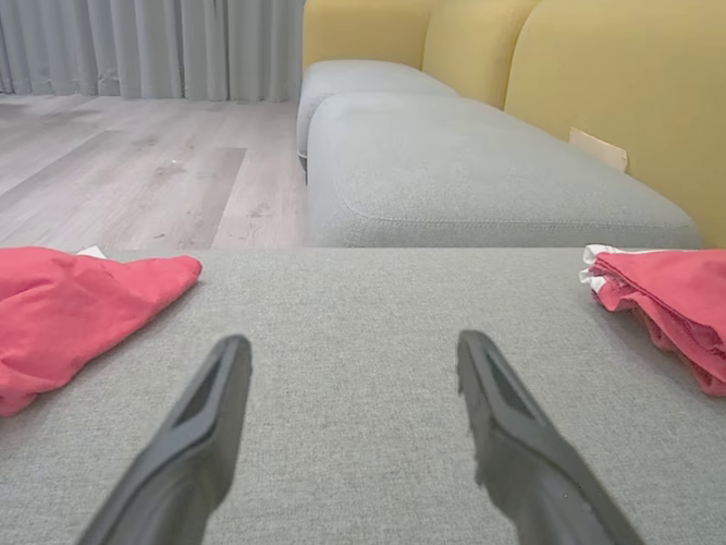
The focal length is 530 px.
> what depth is pixel (391, 29) at
Use metres. Format: JSON
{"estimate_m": 2.8}
> what depth is pixel (137, 14) at
Use metres. Format: JSON
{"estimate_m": 3.5}
> what depth is pixel (108, 190) at
Use metres. Format: JSON
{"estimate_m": 1.8}
> what depth is pixel (231, 74) at
Use metres. Format: JSON
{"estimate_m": 3.7}
